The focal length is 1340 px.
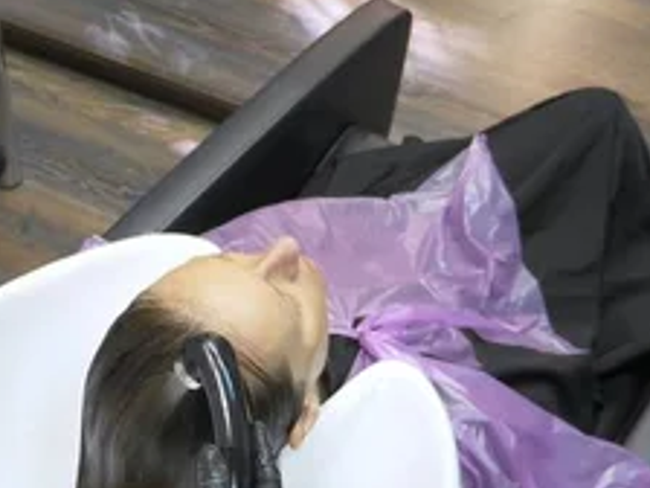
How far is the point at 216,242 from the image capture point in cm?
140

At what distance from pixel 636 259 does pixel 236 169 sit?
51 cm

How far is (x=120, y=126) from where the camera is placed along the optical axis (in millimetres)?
2285

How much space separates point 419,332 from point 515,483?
20 centimetres

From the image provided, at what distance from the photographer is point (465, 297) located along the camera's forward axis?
1.49 metres

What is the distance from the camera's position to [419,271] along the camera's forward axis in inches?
58.5

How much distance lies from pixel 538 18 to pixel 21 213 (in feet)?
3.29

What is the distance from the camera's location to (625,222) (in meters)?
1.66

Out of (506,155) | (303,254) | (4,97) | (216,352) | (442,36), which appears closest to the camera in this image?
(216,352)

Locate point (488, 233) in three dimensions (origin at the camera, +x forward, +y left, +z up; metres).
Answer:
(1.52, -0.18, 0.01)

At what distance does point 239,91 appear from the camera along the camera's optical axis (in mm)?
2330

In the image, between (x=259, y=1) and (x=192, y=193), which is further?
(x=259, y=1)

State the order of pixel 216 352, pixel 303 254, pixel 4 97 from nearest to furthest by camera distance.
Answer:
pixel 216 352 < pixel 303 254 < pixel 4 97

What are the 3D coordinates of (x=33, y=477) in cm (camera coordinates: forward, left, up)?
(116, 26, -21)

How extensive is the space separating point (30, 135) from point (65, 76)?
0.15 m

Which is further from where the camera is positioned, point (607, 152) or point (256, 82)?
point (256, 82)

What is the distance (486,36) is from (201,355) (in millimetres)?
1555

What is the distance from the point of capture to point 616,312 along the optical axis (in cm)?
159

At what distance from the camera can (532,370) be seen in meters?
1.43

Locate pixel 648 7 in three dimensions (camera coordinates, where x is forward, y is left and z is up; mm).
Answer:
(2543, -580, 425)

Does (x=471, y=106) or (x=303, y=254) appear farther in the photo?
(x=471, y=106)

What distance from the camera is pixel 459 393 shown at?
1.33 metres

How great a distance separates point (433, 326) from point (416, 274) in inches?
3.6
